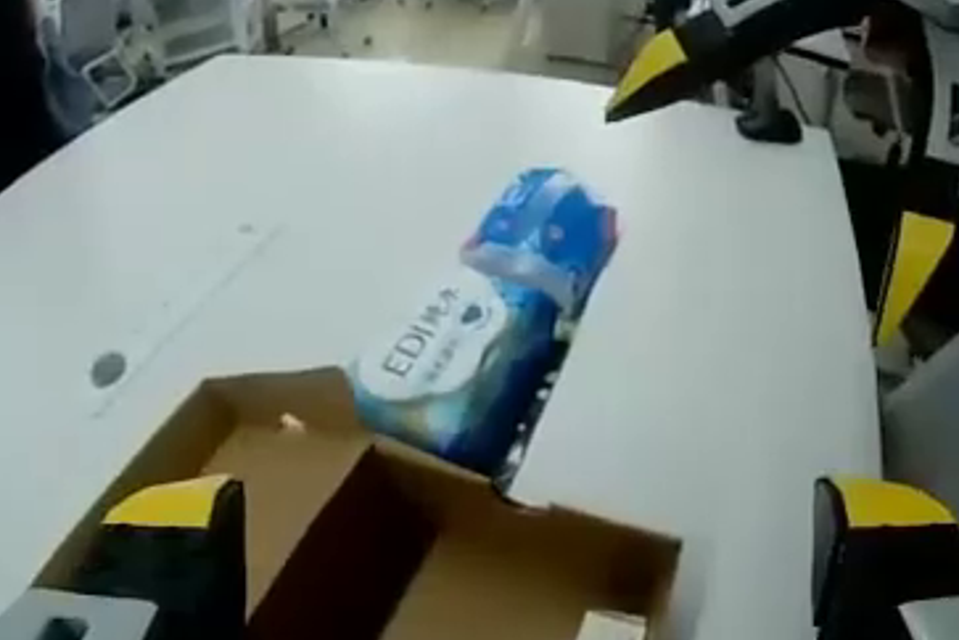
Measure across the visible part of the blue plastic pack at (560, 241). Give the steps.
True size: about 10.6 cm
Edges: (494, 206), (604, 265)
Apparent size = sqrt((604 - 494)^2 + (265 - 206)^2) = 125 px
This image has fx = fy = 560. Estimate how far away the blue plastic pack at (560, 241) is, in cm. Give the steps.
Distance from the camera = focal length * true size / apparent size = 560 * 10.6 / 125 = 47.5 cm
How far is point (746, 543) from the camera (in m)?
0.284
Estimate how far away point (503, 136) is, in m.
0.688
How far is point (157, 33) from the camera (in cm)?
215.8
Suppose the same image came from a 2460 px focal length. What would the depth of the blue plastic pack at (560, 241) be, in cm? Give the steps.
Distance from the camera = focal length * true size / apparent size = 2460 * 10.6 / 125 = 208.6 cm
